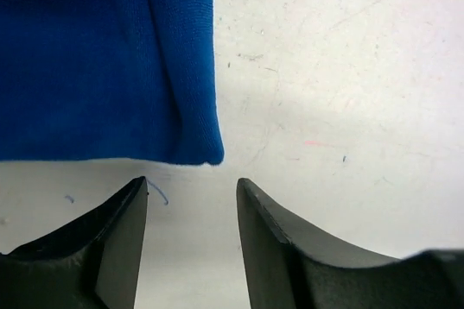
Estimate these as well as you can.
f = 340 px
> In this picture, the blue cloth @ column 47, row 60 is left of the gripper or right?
left
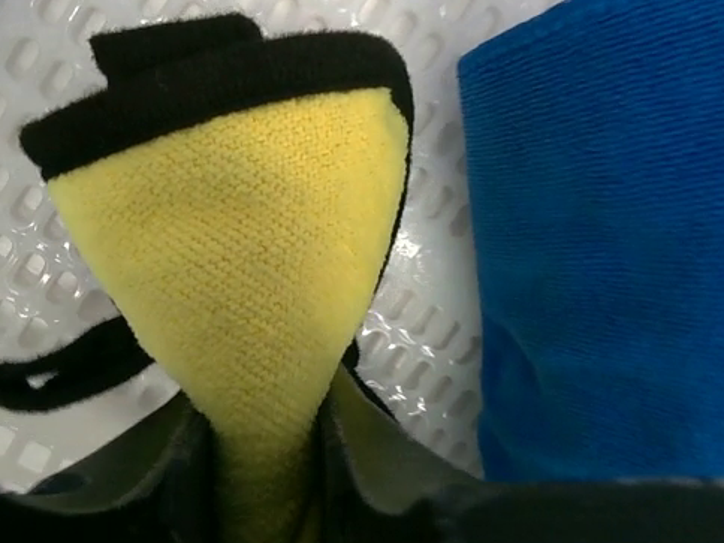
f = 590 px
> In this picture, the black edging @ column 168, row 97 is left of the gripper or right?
left
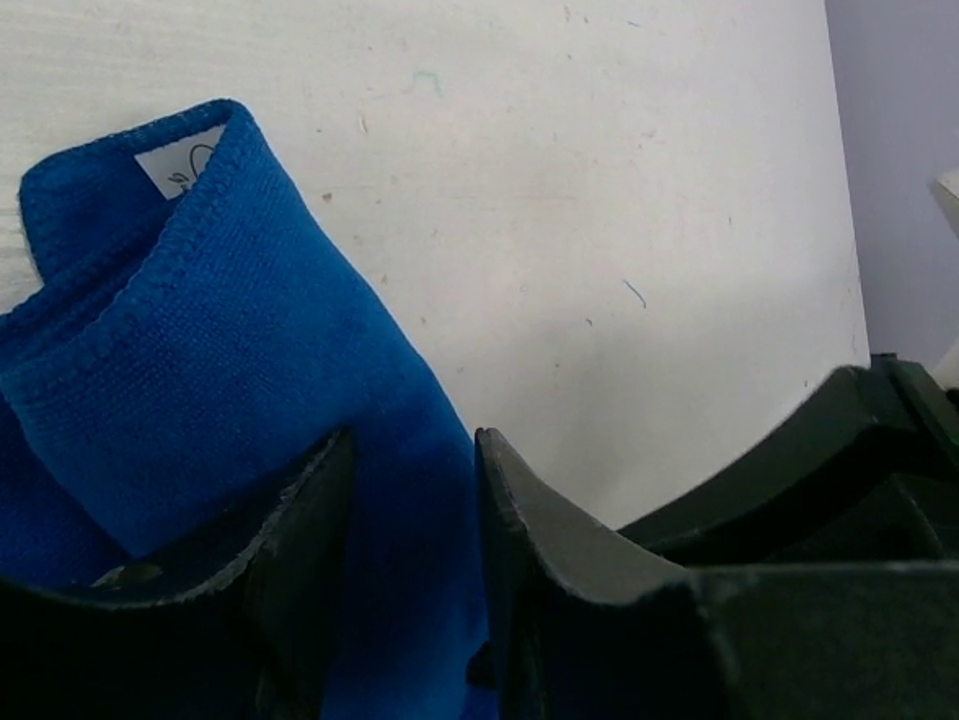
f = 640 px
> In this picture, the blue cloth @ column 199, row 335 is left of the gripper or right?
left
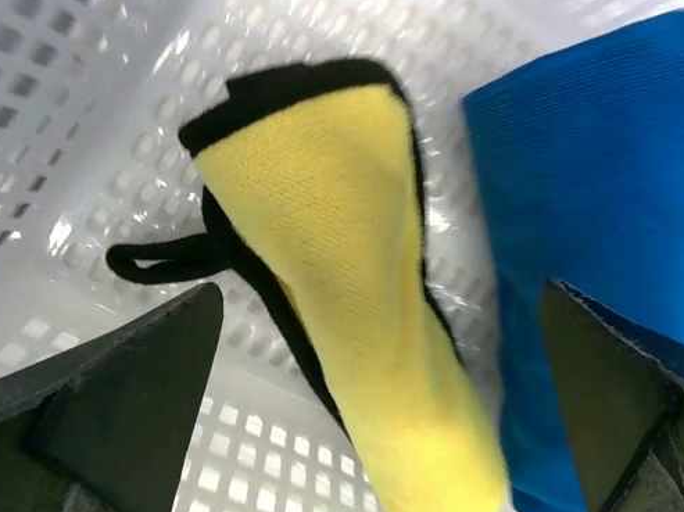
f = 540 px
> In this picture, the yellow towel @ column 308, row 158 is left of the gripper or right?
left
